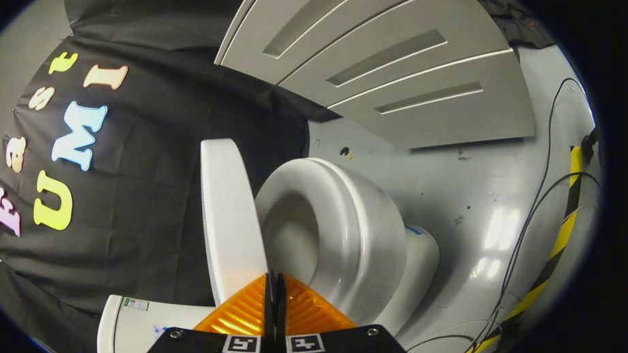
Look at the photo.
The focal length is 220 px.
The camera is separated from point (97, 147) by 0.664 m.
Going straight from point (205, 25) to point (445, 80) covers 0.957 m.
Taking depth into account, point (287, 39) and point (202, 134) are 0.843 m apart.
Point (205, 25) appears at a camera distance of 0.663 m.
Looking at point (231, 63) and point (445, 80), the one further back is point (231, 63).
